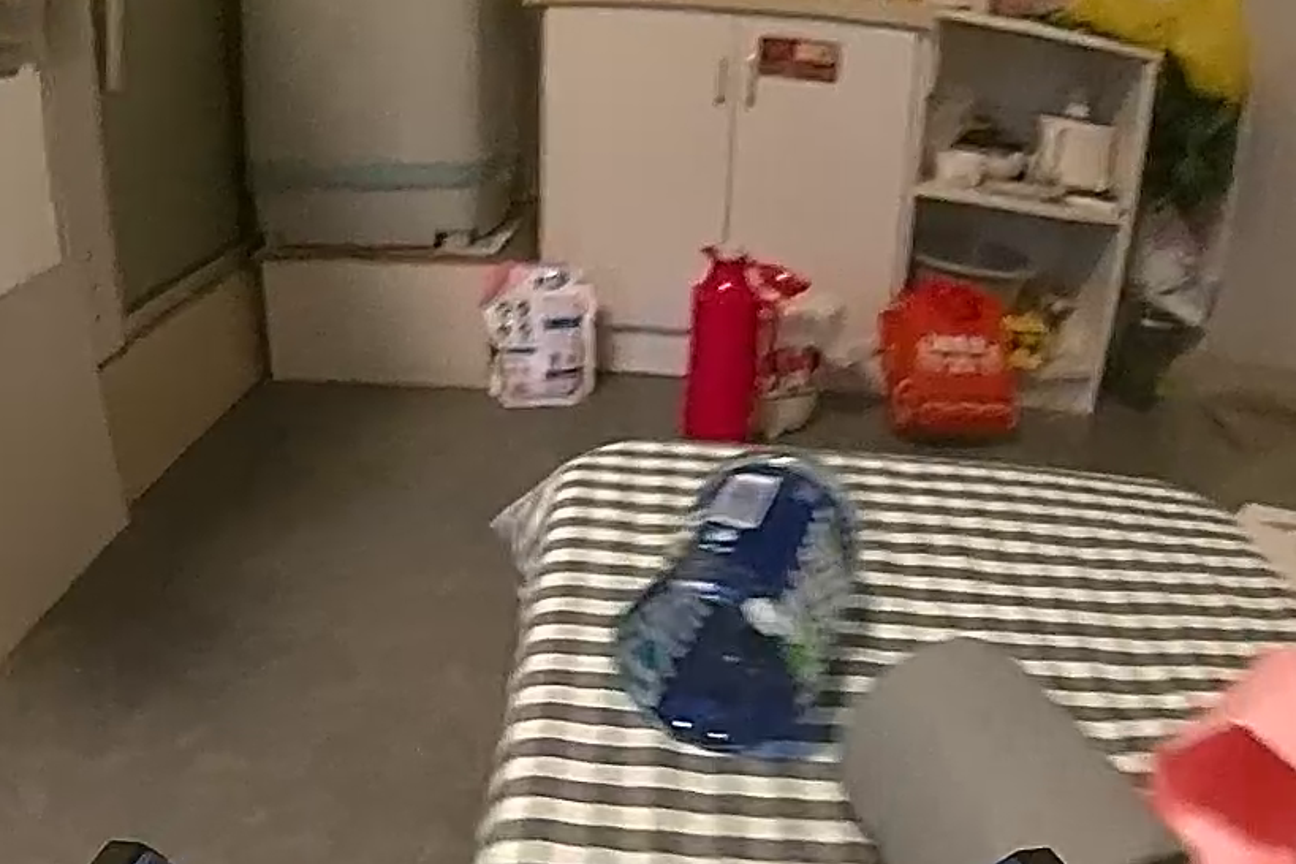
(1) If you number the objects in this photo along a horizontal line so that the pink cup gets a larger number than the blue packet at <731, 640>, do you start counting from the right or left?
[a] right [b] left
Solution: b
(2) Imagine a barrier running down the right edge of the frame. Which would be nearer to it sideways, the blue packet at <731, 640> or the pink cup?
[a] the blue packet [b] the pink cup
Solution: b
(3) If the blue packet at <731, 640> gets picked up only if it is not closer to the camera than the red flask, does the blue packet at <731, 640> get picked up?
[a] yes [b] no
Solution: b
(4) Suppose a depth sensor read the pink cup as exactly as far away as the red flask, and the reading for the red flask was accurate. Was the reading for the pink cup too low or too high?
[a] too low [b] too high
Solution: b
